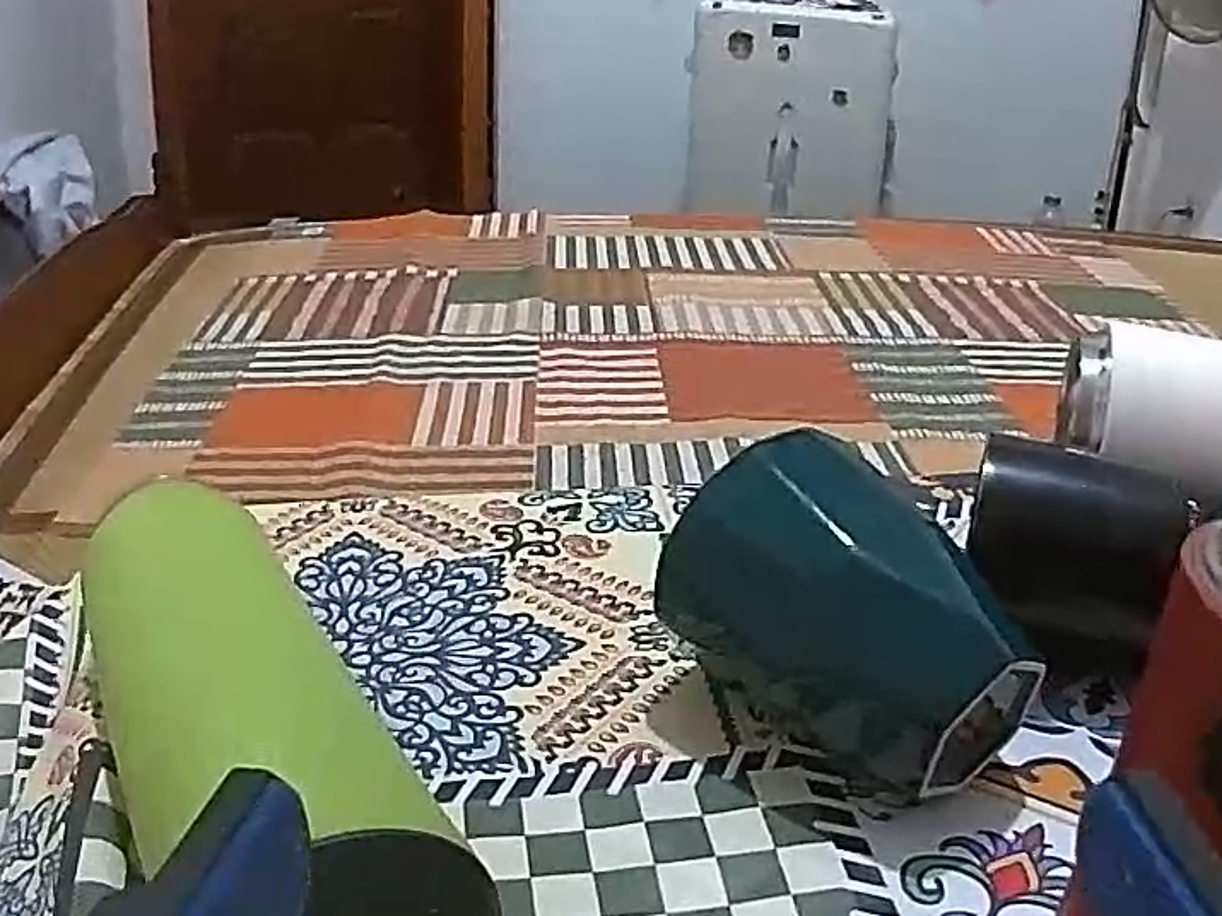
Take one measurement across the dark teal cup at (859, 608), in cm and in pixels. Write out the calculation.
Actual span ≈ 6.7 cm
Edges: (757, 715), (937, 527)
Span in pixels = sqrt((937 - 757)^2 + (715 - 527)^2) = 260 px
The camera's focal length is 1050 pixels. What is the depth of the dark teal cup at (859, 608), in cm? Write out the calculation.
Distance from the camera = focal length * actual span / span in pixels = 1050 * 6.7 / 260 = 27.1 cm
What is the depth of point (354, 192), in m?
2.675
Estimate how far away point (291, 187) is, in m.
2.639
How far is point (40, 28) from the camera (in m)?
1.866
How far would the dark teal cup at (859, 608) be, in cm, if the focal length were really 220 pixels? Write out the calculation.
Distance from the camera = focal length * actual span / span in pixels = 220 * 6.7 / 260 = 5.7 cm
